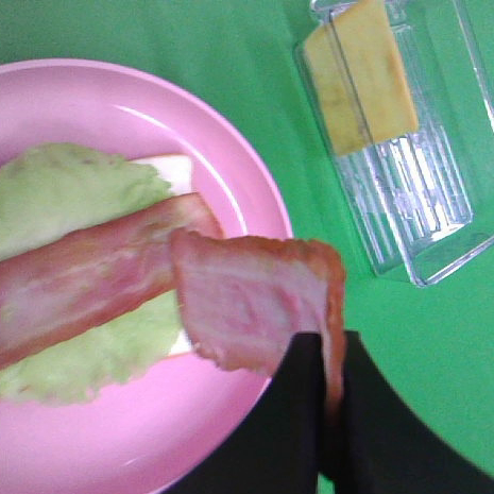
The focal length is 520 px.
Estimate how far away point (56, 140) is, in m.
0.259
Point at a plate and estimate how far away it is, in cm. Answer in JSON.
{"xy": [107, 452], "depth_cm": 25.9}
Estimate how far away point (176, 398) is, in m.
0.283
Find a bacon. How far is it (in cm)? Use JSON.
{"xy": [61, 289], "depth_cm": 23.4}
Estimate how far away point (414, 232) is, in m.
0.404
